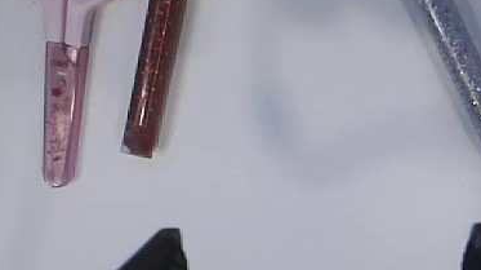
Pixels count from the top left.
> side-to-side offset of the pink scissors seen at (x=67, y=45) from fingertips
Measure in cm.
11.1 to the left
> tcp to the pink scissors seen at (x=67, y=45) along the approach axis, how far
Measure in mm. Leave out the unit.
177
